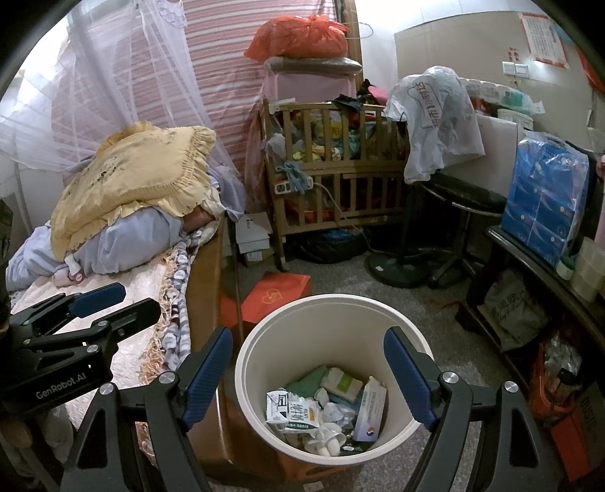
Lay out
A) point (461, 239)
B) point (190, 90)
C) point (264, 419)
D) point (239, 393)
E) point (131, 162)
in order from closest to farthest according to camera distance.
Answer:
1. point (239, 393)
2. point (264, 419)
3. point (131, 162)
4. point (190, 90)
5. point (461, 239)

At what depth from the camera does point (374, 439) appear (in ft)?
1.076

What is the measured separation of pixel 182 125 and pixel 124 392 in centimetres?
92.8

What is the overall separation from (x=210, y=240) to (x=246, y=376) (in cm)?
43.0

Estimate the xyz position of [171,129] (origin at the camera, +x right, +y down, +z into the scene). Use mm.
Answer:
(-431, -449, 564)

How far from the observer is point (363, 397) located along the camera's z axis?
377 mm

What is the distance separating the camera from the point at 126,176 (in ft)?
1.506

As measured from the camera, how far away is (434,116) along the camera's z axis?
2.030 feet

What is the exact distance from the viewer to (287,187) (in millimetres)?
982

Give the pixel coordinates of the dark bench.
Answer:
(529, 257)

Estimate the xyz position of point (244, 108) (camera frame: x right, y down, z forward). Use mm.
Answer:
(-413, -1092, 1290)

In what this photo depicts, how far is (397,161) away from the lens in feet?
3.432

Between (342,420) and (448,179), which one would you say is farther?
(448,179)

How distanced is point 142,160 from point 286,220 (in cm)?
73.6

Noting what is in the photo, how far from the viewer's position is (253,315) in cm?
85.0

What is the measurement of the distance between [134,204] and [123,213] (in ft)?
0.122

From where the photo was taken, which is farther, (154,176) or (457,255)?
(457,255)

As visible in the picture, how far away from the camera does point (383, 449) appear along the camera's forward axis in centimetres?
17.9
